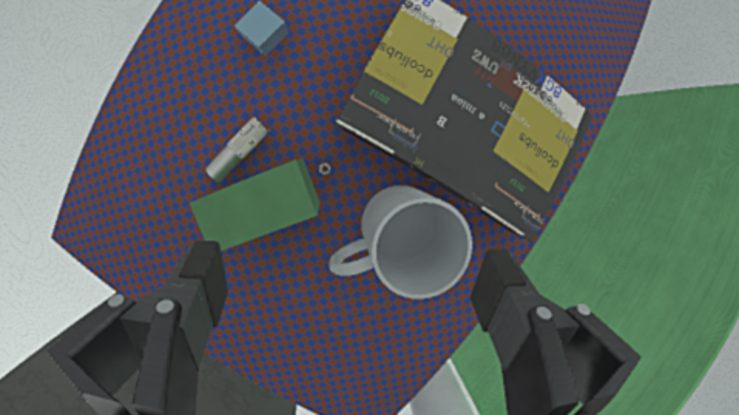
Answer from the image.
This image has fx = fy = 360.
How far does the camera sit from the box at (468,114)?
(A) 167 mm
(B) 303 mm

B

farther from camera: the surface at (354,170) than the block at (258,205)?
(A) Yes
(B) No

A

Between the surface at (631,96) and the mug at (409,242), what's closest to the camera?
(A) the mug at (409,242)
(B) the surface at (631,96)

A

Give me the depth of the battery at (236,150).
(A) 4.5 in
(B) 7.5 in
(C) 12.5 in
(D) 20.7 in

C

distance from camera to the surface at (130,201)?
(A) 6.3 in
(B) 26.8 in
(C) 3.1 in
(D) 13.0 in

D

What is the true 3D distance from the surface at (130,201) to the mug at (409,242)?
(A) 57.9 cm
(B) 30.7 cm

B

